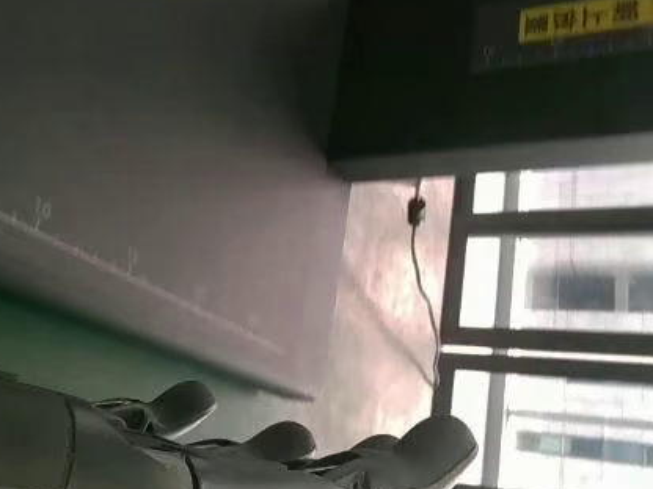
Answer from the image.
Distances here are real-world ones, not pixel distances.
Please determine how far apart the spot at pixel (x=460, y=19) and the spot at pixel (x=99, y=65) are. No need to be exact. 25 cm
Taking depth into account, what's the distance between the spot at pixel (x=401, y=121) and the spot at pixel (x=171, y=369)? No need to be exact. Roughly 20 cm.
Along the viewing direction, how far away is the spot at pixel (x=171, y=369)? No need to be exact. About 34 cm from the camera.
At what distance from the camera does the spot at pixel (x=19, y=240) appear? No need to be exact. It's 22 cm away.
